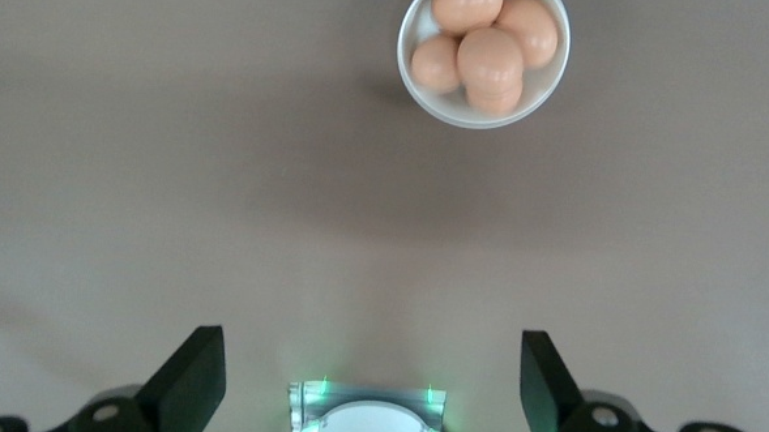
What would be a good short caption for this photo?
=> Bowl of eggs near a robot gripper
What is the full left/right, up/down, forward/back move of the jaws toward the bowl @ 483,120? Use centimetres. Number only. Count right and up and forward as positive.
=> (6.8, 6.1, 22.3)
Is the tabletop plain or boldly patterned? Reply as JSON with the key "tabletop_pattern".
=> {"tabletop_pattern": "plain"}
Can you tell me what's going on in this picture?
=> A robot gripper with two dark fingers is over a plain greyish surface, with a white bowl of brown egg-like objects at the top of the view.
